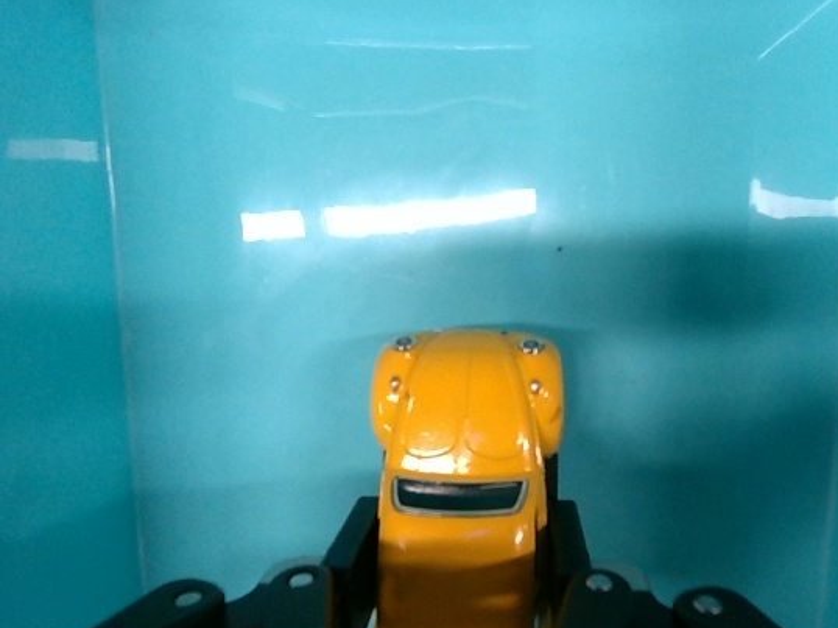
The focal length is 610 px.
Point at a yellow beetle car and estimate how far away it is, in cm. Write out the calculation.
Pixel: (469, 401)
Edge pixels: (378, 510), (545, 511)
Span in pixels = √((545 − 378)² + (511 − 510)²) = 167 px
Real span ≈ 3.6 cm
Depth = focal length × real span ÷ span in pixels = 610 × 3.6 ÷ 167 = 13.1 cm
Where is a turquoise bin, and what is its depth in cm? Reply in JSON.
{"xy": [697, 164], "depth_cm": 17.1}
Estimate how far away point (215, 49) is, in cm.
17.4
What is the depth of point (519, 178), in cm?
17.4
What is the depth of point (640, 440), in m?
0.183
